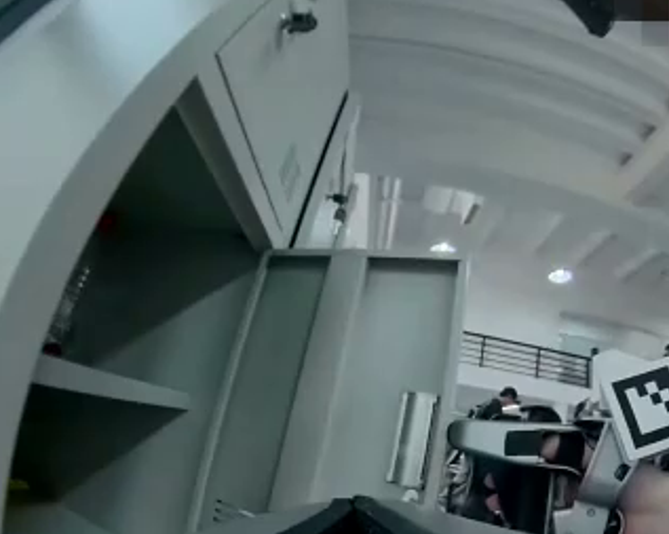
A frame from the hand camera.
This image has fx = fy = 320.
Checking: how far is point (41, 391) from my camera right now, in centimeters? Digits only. 36.5
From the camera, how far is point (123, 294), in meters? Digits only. 0.435
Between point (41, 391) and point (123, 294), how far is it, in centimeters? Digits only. 20.7
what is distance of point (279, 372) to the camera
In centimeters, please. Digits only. 34.9
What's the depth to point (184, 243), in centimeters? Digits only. 46.5
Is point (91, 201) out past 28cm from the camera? no
